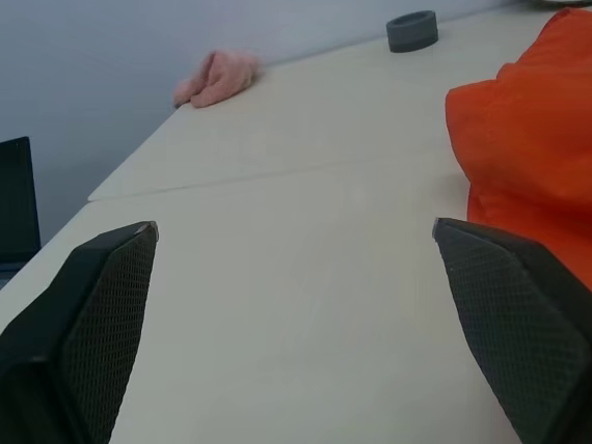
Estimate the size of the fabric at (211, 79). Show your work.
Physical size ≈ 15.4 cm
Edge pixels: (174, 100), (254, 56)
Apparent size = sqrt((254 - 174)^2 + (100 - 56)^2) = 91 px
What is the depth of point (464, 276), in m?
0.090
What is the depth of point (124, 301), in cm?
7.9
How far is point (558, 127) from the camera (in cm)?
17.7
